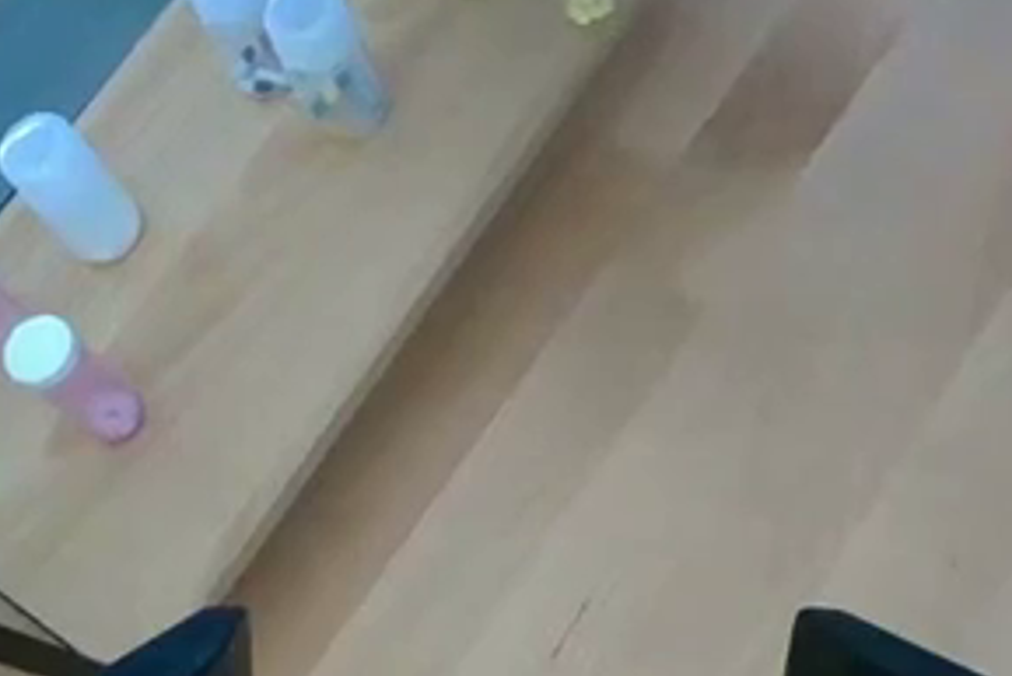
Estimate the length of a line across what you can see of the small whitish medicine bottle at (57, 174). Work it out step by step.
Actual size ≈ 6.5 cm
Endpoints: (11, 128), (130, 247)
Apparent size = √((130 - 11)² + (247 - 128)²) = 168 px
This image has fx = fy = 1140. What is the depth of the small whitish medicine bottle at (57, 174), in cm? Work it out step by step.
Distance = focal length × actual size / apparent size = 1140 × 6.5 / 168 = 44.1 cm
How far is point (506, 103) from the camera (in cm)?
46.0
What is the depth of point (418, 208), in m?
0.45
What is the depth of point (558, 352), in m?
0.47
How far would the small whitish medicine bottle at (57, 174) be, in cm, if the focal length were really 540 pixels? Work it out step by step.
Distance = focal length × actual size / apparent size = 540 × 6.5 / 168 = 20.9 cm
